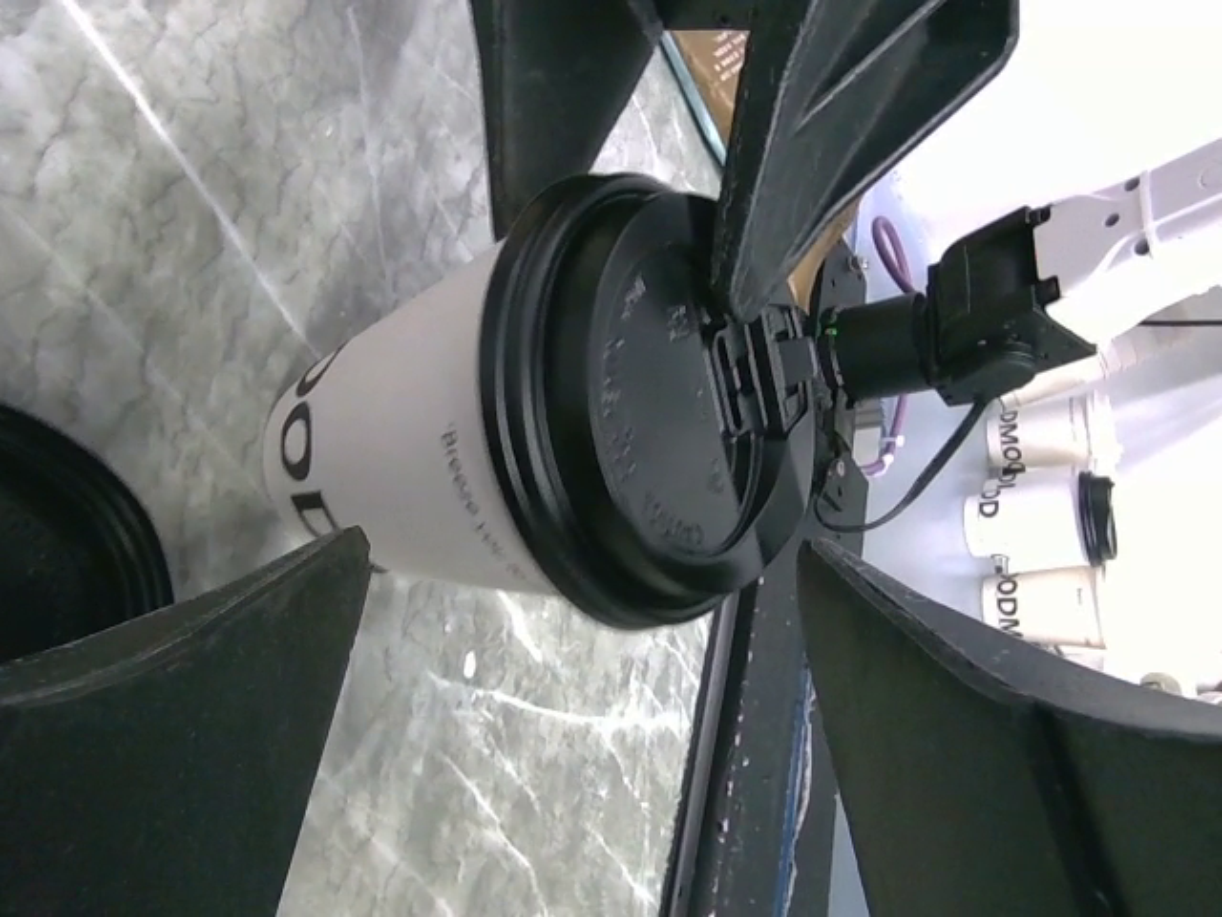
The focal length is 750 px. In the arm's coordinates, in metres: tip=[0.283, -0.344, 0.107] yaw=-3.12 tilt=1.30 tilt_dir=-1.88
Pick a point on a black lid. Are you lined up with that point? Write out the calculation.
Black lid: at (652, 438)
Spot straight below the gripper: (578, 552)
Offset right in the image ≈ -0.011 m (measured parallel to the ground, though from here the point appears right of the landing spot)
Offset up in the image ≈ 0.016 m
Image right, in the arm's axes = (cos(yaw), sin(yaw)) = (cos(-3.12), sin(-3.12)) = (-1.000, -0.022)
Image up, in the arm's axes = (-sin(yaw), cos(yaw)) = (0.022, -1.000)
Move = offset right * image right + offset up * image up = -0.011 * (-1.000, -0.022) + 0.016 * (0.022, -1.000) = (0.011, -0.016) m
New position = tip + move = (0.283, -0.344) + (0.011, -0.016) = (0.294, -0.360) m
Length of the move = sqrt(0.011^2 + (-0.016)^2) = 0.019 m
Lined up (within 0.02 m)? 0.019 < 0.02, so yes
